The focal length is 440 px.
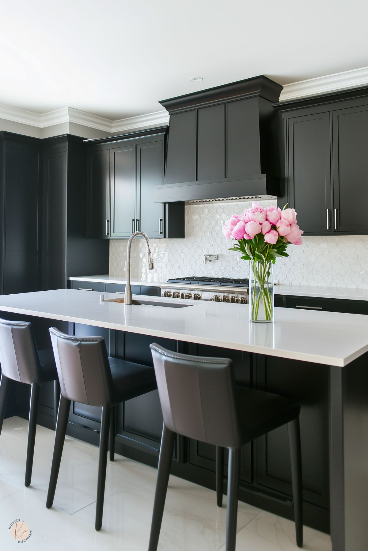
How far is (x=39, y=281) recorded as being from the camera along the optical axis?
5.21m

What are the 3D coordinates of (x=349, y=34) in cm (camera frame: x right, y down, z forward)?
(114, -166, 306)

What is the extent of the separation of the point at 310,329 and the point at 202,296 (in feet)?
6.94

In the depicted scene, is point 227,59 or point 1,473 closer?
point 1,473

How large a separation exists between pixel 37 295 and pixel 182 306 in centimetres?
104

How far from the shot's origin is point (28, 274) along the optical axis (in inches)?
199

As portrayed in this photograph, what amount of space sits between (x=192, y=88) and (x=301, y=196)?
145 centimetres

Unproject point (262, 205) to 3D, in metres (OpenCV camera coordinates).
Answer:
(0.77, -0.69, 4.32)

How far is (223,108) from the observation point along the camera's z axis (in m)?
4.09

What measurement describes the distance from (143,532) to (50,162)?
4.16 metres

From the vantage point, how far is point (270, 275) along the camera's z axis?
2.09 meters

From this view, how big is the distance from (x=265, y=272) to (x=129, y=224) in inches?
120

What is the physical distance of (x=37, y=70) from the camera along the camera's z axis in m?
3.79

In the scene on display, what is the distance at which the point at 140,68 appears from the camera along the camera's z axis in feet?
12.2

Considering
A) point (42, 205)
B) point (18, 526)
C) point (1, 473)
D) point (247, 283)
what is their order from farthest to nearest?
point (42, 205)
point (247, 283)
point (1, 473)
point (18, 526)

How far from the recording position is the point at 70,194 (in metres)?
5.00

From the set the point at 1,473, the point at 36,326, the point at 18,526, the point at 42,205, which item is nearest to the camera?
the point at 18,526

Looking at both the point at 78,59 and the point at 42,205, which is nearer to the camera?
the point at 78,59

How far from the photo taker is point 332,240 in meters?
3.95

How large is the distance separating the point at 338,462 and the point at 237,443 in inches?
13.6

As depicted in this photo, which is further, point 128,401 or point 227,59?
point 227,59

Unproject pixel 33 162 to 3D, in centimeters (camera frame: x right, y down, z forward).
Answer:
(-172, -129, 507)

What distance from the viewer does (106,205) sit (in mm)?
5090
